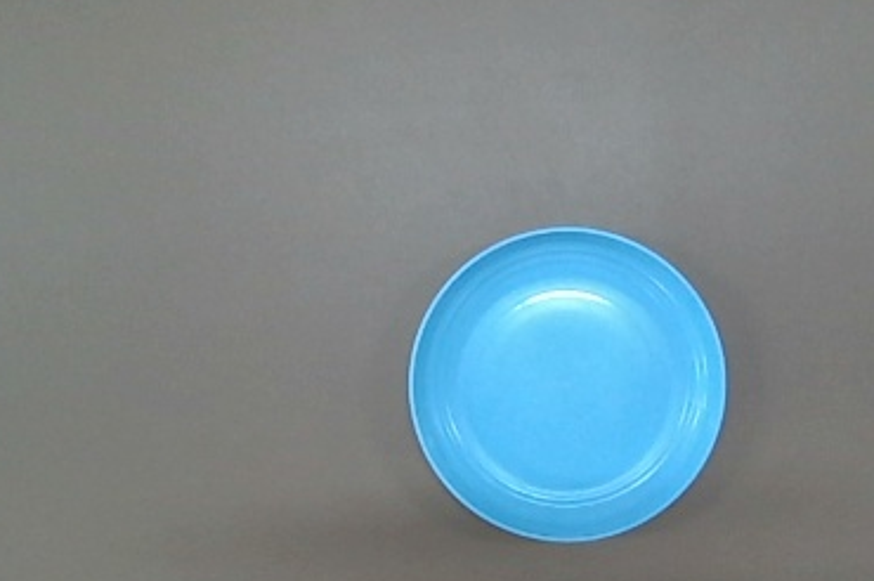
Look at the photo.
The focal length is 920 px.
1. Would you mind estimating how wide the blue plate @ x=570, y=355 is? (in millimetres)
196 millimetres.
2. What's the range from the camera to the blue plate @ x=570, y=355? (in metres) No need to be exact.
0.58 metres.
